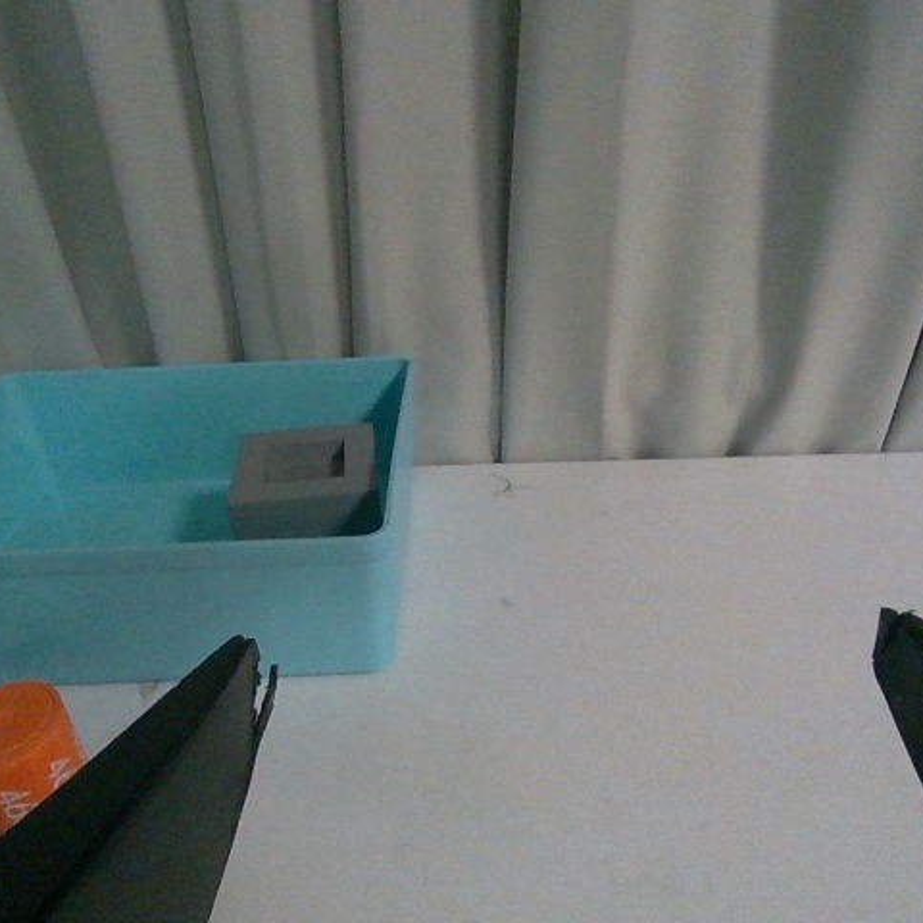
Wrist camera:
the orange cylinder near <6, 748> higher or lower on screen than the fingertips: lower
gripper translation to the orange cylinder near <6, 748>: left 195 millimetres, down 177 millimetres and forward 129 millimetres
